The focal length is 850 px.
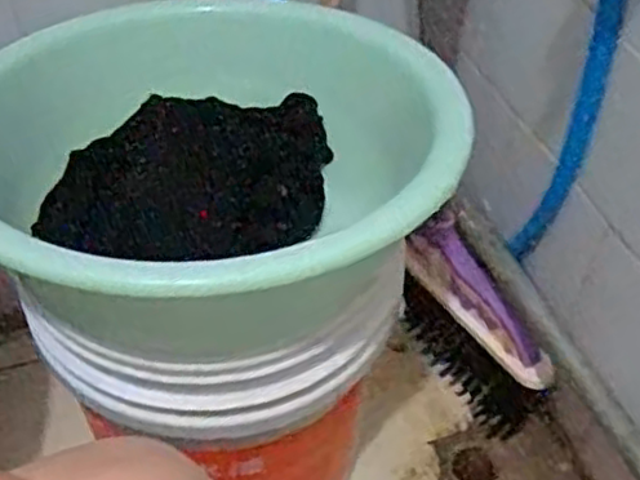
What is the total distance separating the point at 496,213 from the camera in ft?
2.79

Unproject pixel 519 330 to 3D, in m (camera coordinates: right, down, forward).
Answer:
(0.198, 0.091, 0.885)

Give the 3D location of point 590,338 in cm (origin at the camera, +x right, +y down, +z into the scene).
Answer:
(24.4, 9.0, 80.9)

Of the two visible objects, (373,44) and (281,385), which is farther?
(373,44)

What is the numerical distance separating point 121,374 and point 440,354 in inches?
19.38

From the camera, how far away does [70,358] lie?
58.6 centimetres

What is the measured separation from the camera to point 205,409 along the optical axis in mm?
586

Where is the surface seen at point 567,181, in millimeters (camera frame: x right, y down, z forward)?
(216, -52, 777)

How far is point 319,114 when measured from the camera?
721mm

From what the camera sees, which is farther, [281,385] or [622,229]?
[622,229]

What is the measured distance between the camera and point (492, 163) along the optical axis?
0.84 metres

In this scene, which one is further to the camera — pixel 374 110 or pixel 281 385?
pixel 374 110

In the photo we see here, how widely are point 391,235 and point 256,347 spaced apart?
131 millimetres

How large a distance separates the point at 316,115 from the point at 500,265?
265 millimetres

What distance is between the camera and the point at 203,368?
0.56 metres

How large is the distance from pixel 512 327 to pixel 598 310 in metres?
0.11

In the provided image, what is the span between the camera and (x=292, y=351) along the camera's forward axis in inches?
22.39

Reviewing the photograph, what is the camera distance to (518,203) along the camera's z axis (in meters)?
0.83

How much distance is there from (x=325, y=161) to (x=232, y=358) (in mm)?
227

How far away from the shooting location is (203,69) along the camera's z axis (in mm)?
684

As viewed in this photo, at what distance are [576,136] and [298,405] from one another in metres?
0.34
